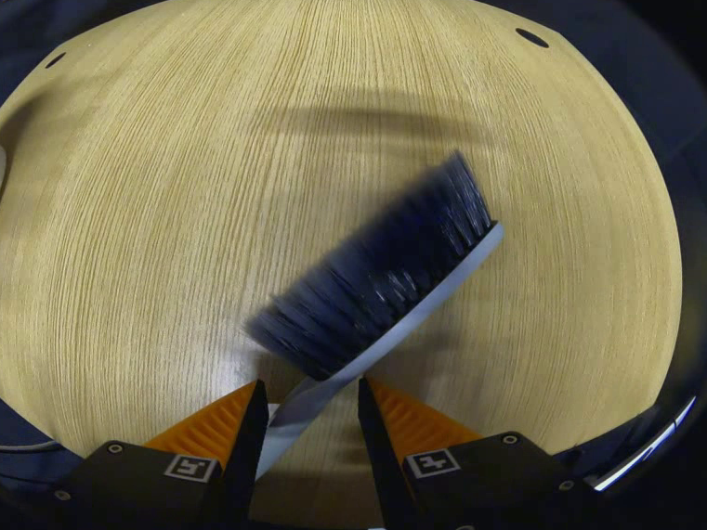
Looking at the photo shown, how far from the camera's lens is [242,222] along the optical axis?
0.471 feet

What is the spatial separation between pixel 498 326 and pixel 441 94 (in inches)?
6.75

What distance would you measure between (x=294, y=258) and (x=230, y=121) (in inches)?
4.38

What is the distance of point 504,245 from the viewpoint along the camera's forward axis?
0.15 m

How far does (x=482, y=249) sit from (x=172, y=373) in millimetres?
169

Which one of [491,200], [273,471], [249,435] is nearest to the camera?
[249,435]

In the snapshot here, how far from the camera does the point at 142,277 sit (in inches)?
5.26

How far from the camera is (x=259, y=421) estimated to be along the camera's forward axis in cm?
10.7

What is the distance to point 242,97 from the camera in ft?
0.52

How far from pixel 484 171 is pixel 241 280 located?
0.15 metres

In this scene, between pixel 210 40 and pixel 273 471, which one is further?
pixel 210 40

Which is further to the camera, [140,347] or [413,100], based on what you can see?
[413,100]

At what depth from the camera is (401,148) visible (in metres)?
0.16

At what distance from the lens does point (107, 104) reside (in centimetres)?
15.5

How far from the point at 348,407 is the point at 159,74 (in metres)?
0.31

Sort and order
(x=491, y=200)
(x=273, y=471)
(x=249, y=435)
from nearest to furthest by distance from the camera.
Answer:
(x=249, y=435), (x=273, y=471), (x=491, y=200)

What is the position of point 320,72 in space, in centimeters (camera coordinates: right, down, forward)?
(-1.7, -15.3, 16.8)

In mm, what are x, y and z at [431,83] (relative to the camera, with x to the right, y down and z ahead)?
(63, -146, 172)

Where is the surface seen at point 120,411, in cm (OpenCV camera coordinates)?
(-13.4, 10.5, 11.6)

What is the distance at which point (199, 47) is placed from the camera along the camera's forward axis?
17.2 centimetres

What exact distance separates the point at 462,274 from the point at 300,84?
0.17 meters

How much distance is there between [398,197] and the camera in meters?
0.15

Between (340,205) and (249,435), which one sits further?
(340,205)
